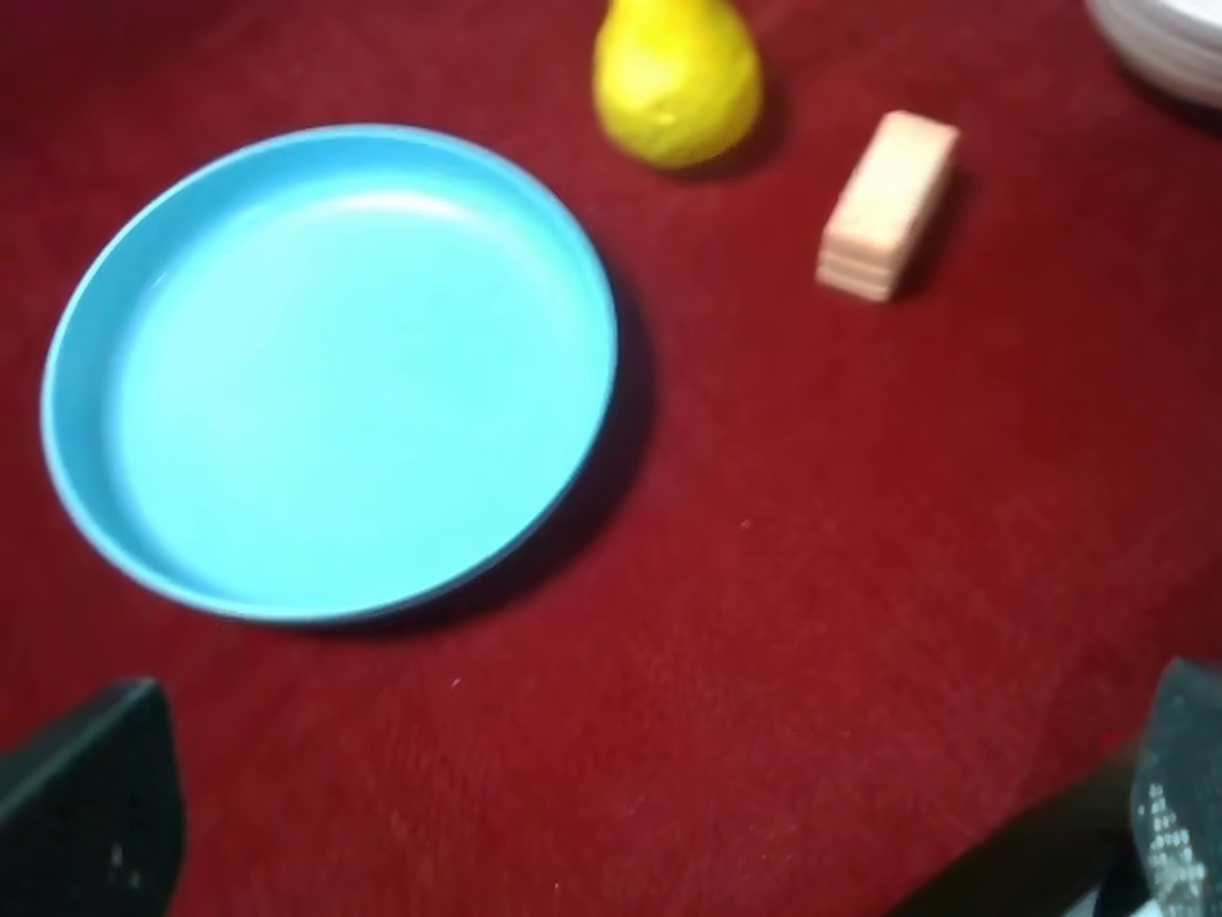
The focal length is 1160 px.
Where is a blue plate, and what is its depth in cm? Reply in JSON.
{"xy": [325, 365], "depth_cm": 46.1}
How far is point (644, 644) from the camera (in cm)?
40.4
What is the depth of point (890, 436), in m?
0.432
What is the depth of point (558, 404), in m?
0.439
